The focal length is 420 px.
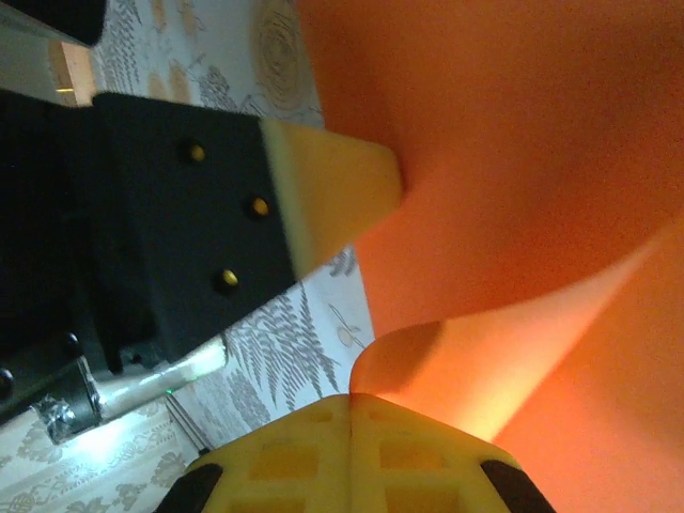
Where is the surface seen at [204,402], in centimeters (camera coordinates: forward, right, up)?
(41.6, -14.1, -14.7)

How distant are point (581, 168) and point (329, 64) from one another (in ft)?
0.25

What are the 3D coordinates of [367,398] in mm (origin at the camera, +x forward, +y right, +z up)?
(86, 5, -29)

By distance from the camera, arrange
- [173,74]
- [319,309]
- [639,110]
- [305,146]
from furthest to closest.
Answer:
[173,74]
[319,309]
[305,146]
[639,110]

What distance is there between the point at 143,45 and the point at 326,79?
179mm

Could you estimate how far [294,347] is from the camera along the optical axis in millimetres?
201

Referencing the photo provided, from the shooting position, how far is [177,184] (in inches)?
3.33

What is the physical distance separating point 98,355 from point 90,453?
2.234 feet

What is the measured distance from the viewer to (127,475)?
2.150 feet

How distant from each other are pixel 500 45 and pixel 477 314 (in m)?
0.06

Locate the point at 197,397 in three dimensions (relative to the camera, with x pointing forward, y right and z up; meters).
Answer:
(0.440, -0.157, -0.149)

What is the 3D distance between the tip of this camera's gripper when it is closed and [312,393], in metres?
0.11

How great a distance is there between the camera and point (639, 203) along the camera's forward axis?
7.0 centimetres

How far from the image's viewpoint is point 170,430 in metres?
0.69

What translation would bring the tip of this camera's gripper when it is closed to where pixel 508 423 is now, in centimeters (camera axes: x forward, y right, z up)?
(1.6, 4.2, -0.9)

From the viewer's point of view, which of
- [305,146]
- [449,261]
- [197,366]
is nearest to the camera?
[305,146]

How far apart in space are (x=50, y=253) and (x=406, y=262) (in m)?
0.09

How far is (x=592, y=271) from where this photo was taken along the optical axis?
8.0cm

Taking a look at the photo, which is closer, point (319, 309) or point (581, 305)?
point (581, 305)

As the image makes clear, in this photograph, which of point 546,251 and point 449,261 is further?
point 449,261

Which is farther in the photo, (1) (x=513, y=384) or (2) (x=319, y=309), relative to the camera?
(2) (x=319, y=309)

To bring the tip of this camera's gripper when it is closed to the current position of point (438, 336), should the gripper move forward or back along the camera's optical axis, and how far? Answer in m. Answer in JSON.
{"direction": "forward", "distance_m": 0.024}

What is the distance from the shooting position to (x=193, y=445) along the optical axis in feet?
1.84

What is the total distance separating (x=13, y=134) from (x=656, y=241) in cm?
12.0

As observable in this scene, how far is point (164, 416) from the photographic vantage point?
685 millimetres

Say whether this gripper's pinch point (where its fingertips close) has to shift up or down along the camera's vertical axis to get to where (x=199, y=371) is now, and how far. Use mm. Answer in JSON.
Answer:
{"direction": "down", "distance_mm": 44}

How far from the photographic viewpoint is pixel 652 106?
0.07 metres
